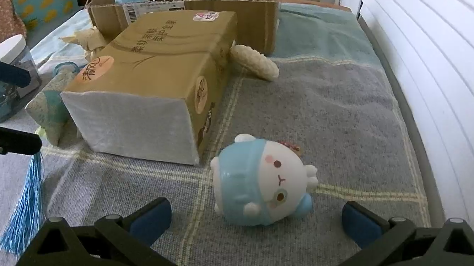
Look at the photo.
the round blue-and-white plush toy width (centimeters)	5.5
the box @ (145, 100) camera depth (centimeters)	13.9
